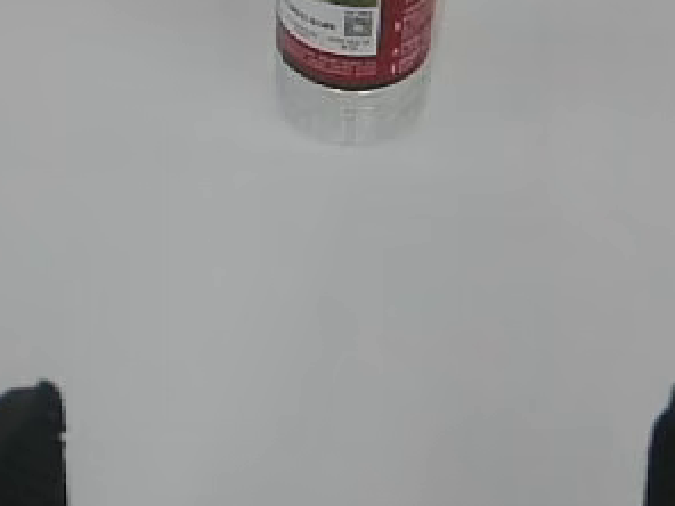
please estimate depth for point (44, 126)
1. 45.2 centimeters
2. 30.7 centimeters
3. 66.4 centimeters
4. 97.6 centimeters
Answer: 1. 45.2 centimeters
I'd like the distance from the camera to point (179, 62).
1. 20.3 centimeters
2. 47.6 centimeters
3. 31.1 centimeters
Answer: 2. 47.6 centimeters
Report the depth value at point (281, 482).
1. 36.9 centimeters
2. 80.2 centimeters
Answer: 1. 36.9 centimeters
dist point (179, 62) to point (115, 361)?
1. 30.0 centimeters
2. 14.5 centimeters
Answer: 2. 14.5 centimeters
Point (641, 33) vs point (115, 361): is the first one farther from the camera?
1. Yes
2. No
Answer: 1. Yes
